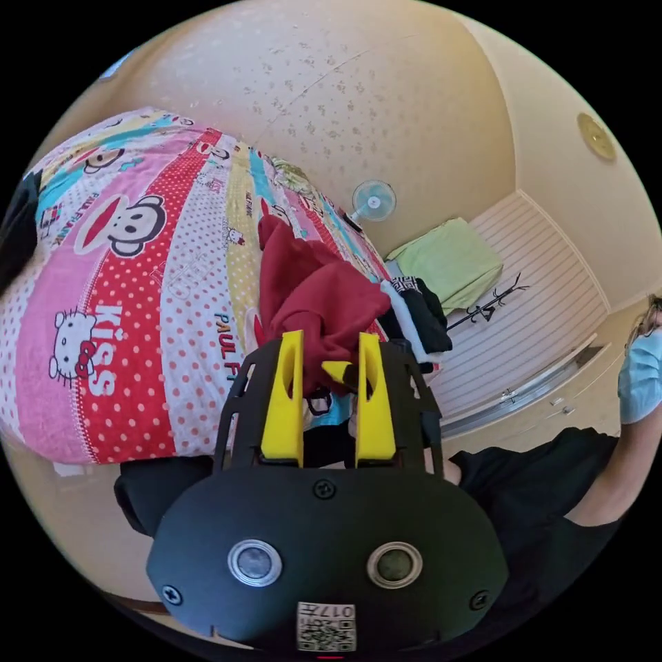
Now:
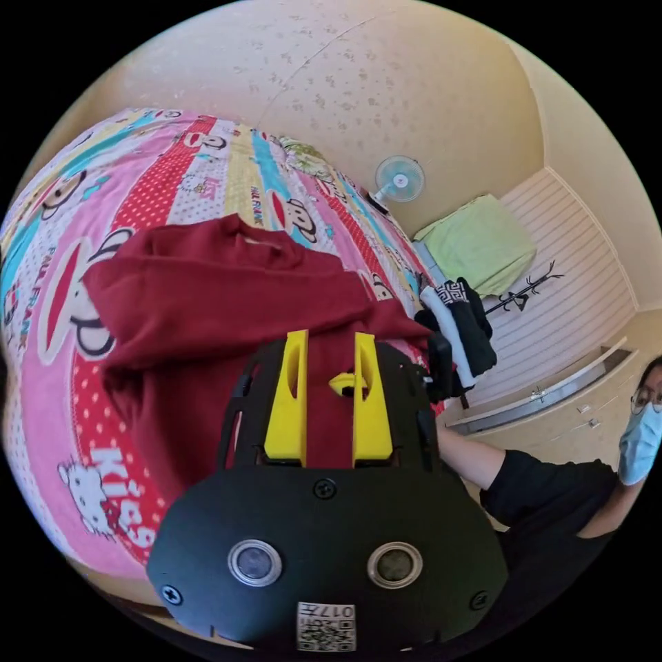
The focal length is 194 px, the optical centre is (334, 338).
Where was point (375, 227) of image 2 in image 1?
[346, 239]
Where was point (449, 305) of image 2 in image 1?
[401, 293]
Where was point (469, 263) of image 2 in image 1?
[437, 279]
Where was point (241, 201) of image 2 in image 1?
[237, 198]
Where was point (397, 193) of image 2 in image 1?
[370, 213]
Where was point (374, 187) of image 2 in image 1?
[351, 208]
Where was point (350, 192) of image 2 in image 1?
[328, 209]
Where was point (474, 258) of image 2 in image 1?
[441, 275]
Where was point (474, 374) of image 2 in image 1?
[427, 351]
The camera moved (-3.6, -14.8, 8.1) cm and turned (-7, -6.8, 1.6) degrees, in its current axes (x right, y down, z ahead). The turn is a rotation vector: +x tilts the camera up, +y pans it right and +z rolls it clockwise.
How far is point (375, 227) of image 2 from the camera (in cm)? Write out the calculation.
In image 1: (346, 239)
Lens distortion: too large to triangulate
Depth by eye ≈ 88.6 cm
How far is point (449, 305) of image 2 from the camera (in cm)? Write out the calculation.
In image 1: (401, 293)
Lens distortion: too large to triangulate
Depth by eye ≈ 52.8 cm
